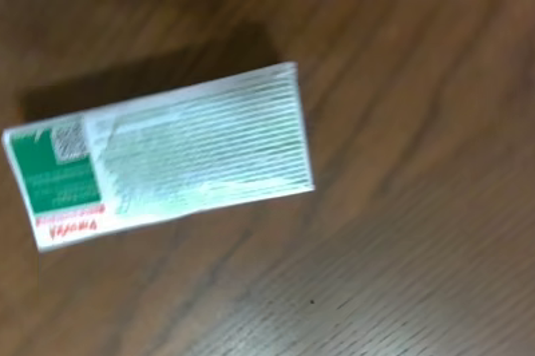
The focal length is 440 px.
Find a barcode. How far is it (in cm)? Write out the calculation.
Position in the image: (68, 134)
Edge pixels: (64, 124), (73, 159)
Apparent size = √((73 − 64)² + (159 − 124)²) = 36 px
True size ≈ 1.4 cm
Depth = focal length × true size / apparent size = 440 × 1.4 / 36 = 17.1 cm
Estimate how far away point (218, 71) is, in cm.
18.6
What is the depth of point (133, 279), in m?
0.213
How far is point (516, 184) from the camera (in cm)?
18.7
